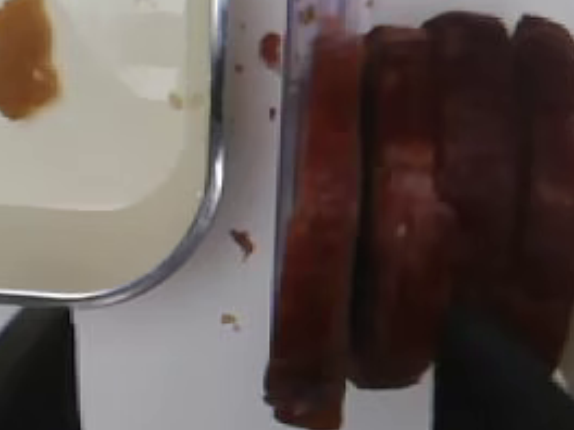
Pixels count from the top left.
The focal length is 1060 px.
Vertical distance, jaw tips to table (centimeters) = 9.2
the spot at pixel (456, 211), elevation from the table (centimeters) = 5.7
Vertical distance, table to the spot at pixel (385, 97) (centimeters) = 5.0
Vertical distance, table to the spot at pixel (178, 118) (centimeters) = 0.0
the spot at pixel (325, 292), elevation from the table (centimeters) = 6.9
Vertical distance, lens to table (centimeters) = 20.5
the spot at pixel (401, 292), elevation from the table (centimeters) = 5.9
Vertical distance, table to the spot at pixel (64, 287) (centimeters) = 2.4
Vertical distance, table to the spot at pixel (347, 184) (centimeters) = 6.5
